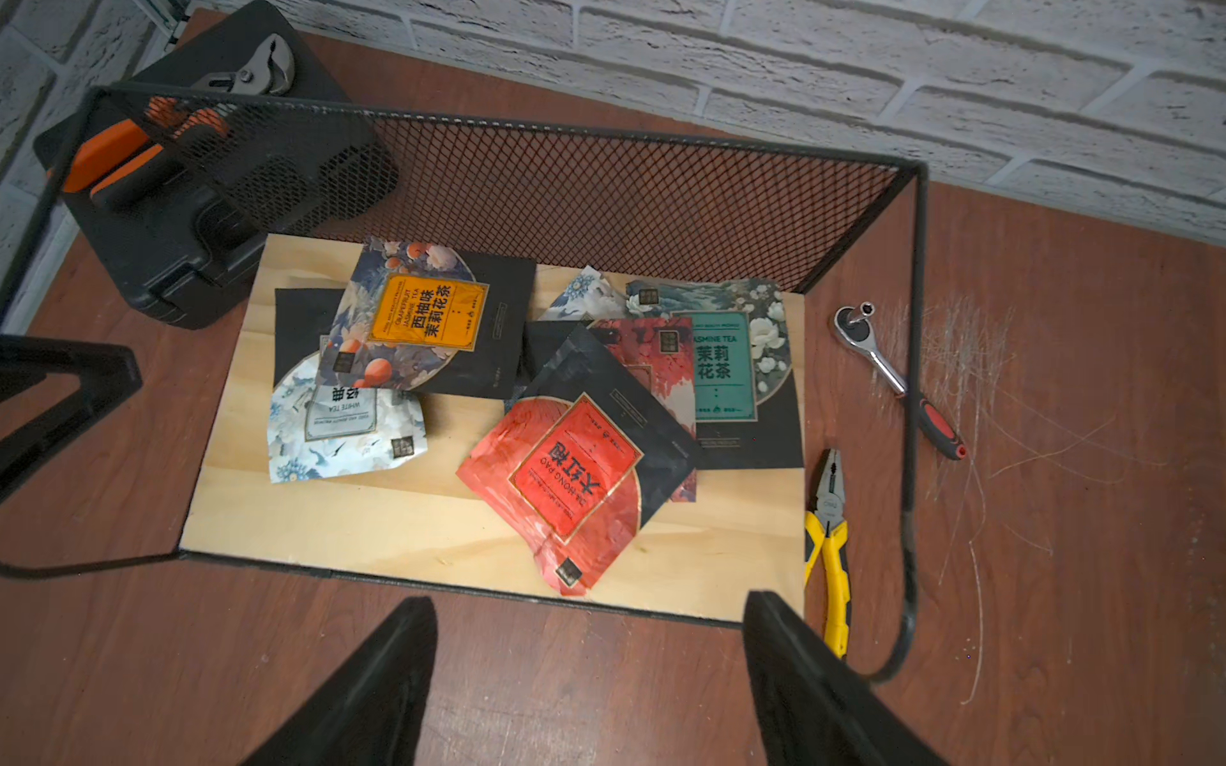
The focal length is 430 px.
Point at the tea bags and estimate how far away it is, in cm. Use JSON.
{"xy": [426, 318], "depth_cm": 21.8}
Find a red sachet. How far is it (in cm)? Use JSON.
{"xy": [564, 478], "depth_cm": 20.0}
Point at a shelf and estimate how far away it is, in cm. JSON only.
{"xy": [331, 517], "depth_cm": 20.7}
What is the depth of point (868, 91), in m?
0.37
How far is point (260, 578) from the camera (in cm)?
35.0
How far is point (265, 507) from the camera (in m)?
0.21
